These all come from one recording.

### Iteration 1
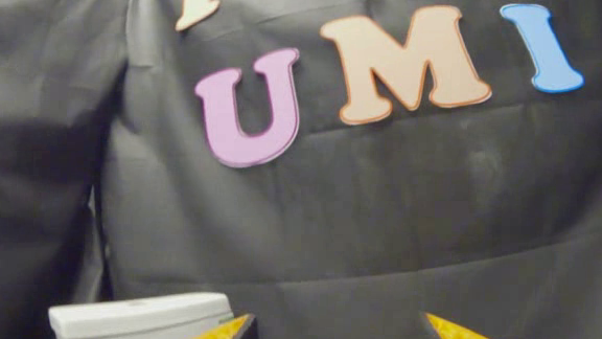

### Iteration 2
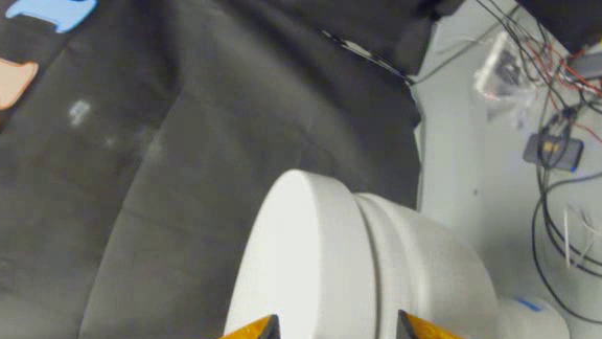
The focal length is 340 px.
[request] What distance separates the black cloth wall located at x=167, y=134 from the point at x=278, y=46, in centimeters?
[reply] 40.1 centimetres
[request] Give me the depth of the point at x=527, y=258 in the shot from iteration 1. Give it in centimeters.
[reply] 60.2 centimetres
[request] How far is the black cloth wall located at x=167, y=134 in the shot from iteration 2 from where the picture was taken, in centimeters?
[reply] 75.0 centimetres
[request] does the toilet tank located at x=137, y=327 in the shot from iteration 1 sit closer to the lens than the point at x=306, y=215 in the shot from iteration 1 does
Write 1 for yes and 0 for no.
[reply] 1
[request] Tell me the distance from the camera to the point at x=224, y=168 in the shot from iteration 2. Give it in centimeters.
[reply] 77.4 centimetres
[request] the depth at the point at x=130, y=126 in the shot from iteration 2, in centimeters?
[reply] 71.4 centimetres
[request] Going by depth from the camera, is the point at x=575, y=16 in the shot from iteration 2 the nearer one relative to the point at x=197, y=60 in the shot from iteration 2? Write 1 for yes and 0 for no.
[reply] 1
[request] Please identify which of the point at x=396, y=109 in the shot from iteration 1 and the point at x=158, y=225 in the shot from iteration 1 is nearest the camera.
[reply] the point at x=396, y=109 in the shot from iteration 1
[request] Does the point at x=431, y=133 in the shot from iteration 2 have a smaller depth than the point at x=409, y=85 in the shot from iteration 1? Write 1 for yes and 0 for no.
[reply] 0
